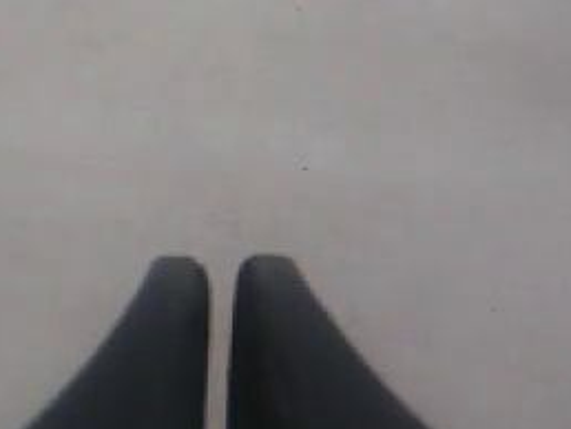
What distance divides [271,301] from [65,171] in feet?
0.849

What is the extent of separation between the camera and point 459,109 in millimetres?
430

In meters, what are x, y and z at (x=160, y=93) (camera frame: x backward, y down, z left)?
(-0.391, -0.044, 0.046)

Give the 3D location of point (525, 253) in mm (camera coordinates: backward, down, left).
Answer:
(-383, 13, -83)

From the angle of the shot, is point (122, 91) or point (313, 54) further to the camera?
point (313, 54)

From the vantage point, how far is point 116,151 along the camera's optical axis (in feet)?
1.196

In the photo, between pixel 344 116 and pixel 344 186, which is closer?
pixel 344 186

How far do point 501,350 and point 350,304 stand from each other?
0.162 feet

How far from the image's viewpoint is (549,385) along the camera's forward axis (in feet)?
1.132

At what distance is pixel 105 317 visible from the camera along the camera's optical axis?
318 millimetres

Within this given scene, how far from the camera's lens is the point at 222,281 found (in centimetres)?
11.1

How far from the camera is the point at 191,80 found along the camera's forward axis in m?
0.400

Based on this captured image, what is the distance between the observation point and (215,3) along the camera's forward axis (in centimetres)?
43.8

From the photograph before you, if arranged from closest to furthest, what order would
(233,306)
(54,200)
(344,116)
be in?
(233,306), (54,200), (344,116)

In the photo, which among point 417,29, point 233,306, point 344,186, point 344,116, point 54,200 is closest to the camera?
point 233,306

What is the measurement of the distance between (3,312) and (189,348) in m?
0.226

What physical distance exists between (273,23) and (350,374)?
359mm

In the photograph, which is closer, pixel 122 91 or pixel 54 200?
pixel 54 200

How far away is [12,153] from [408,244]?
13.8 cm

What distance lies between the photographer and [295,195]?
37.3 cm

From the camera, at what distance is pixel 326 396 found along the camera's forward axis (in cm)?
8.7

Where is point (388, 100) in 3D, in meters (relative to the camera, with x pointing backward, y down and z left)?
(-0.422, -0.045, -0.041)

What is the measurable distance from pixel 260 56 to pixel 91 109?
3.10 inches
